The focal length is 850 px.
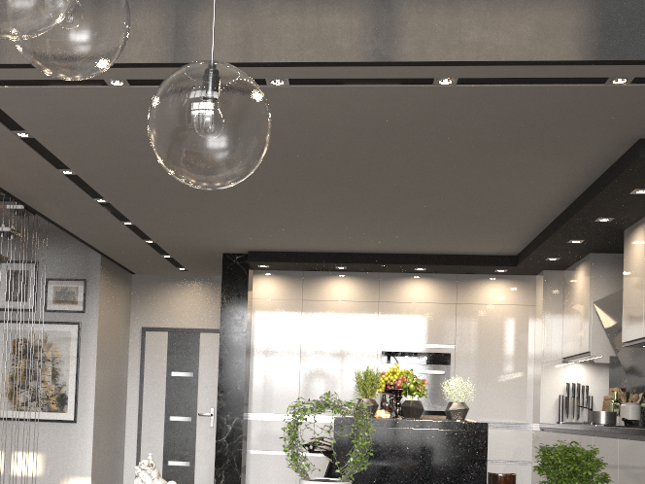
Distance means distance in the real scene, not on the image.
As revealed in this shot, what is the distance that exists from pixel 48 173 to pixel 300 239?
250 centimetres

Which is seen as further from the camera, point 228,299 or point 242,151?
point 228,299

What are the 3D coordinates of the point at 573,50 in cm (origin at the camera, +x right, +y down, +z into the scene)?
(101, -76, 371)

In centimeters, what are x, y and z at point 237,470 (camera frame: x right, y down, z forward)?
(-78, 212, 768)

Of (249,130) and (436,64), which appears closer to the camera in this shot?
(249,130)

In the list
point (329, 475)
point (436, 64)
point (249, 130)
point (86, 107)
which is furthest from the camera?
point (329, 475)

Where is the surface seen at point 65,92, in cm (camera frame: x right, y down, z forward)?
(-122, -70, 412)

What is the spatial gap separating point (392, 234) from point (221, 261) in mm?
2174

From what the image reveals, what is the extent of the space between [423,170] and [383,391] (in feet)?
4.55

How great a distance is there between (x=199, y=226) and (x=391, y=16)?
3.56 m

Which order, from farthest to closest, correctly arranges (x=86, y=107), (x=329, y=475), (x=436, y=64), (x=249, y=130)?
(x=329, y=475) > (x=86, y=107) > (x=436, y=64) > (x=249, y=130)

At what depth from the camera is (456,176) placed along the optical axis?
5.39 meters

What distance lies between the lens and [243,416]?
7.78m

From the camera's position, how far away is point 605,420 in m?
6.50

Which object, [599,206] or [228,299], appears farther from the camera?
[228,299]

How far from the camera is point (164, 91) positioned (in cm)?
160

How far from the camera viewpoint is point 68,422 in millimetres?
8003

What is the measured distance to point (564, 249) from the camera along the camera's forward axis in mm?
7020

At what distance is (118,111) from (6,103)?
1.81ft

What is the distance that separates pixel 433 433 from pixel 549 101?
1.97m

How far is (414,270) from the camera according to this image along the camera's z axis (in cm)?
820

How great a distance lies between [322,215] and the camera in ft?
21.3

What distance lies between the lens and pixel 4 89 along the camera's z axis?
409 centimetres
